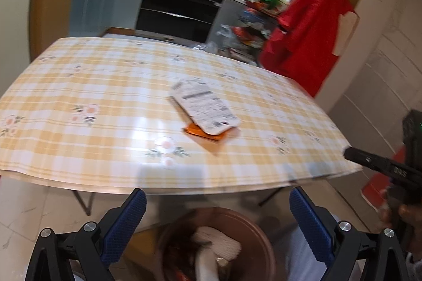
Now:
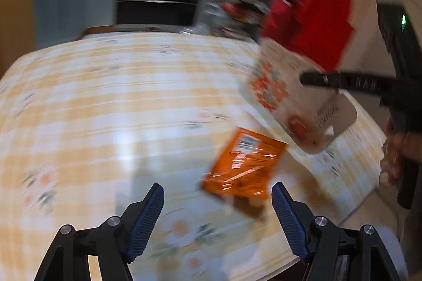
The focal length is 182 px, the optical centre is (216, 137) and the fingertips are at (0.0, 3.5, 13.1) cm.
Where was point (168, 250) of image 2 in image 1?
[156, 153]
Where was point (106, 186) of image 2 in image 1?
[130, 118]
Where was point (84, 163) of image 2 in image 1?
[117, 107]
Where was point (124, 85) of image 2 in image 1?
[147, 74]
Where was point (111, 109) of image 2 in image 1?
[138, 85]
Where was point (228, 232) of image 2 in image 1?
[192, 154]
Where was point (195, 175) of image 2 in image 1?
[181, 124]
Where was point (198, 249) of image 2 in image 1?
[172, 157]
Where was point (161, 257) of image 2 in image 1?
[151, 156]
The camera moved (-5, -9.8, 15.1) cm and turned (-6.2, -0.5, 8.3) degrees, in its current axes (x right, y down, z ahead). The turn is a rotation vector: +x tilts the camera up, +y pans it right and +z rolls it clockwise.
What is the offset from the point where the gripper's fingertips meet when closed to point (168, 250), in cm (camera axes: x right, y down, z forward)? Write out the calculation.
In image 1: (156, 153)
Lens distortion: too large to triangulate
Estimated depth ~ 14.4 cm
Right of the camera ~ -4.6 cm
Down from the camera ~ 10.8 cm
Offset = (right, down, depth) - fingertips = (-4.6, 10.8, 14.4) - (0.0, 3.5, 13.1) = (-4.6, 7.3, 1.3) cm
Would closing now pinch that exact spot? no
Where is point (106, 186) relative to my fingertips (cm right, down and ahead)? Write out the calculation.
In image 1: (130, 118)
Lens distortion: too large to triangulate
Estimated depth ~ 16.6 cm
Right of the camera ~ -11.9 cm
Down from the camera ~ 5.3 cm
Offset = (right, down, depth) - fingertips = (-11.9, 5.3, 16.6) - (0.0, 3.5, 13.1) = (-11.9, 1.8, 3.5) cm
Would closing now pinch that exact spot? no
